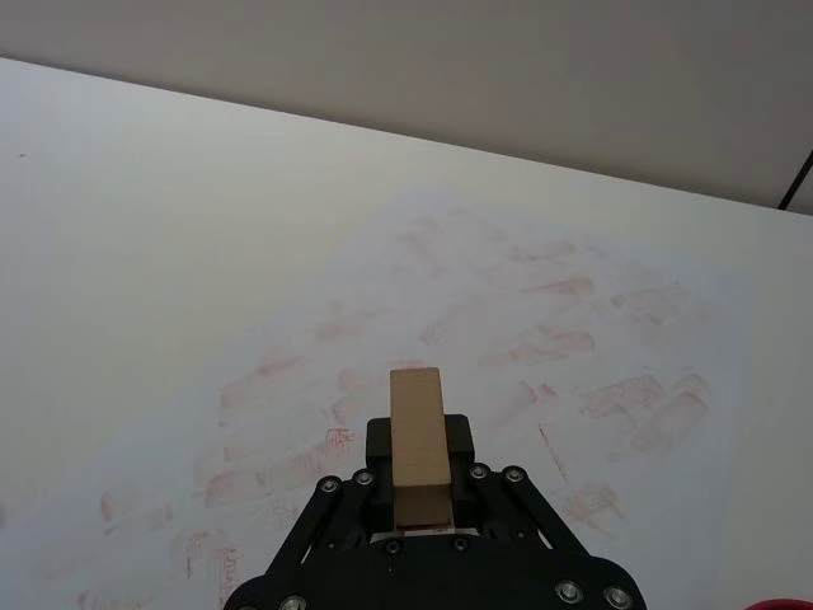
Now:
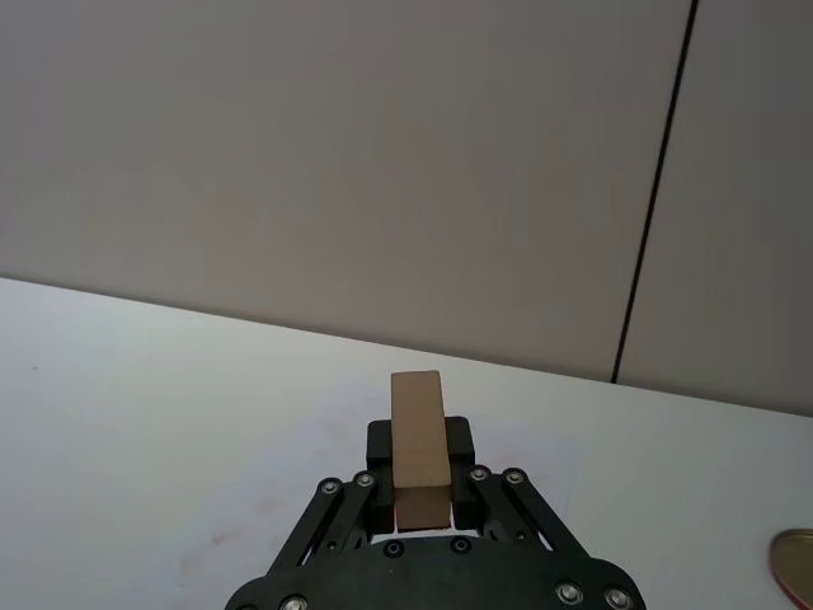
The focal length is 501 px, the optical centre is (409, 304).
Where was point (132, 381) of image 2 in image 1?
[145, 176]
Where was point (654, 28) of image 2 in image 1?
out of view
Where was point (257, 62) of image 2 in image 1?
out of view
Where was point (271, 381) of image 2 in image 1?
[324, 182]
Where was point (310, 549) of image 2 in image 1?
on the gripper
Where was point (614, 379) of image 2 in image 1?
[783, 205]
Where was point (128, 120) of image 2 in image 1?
out of view
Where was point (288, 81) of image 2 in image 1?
out of view
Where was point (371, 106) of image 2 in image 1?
out of view
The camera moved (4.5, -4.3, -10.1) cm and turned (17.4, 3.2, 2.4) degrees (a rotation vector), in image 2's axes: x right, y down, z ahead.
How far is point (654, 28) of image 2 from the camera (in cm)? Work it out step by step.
Match in image 1: out of view, so can't triangulate
Estimated depth ≈ 36.6 cm
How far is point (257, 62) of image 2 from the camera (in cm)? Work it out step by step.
Match in image 1: out of view, so can't triangulate
Estimated depth ≈ 46.7 cm
